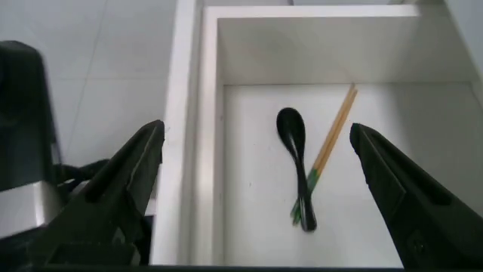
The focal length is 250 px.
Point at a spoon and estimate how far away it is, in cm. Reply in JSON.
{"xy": [290, 127], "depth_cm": 32.9}
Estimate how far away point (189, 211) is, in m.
0.20
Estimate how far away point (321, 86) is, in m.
0.38
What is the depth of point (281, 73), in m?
0.36
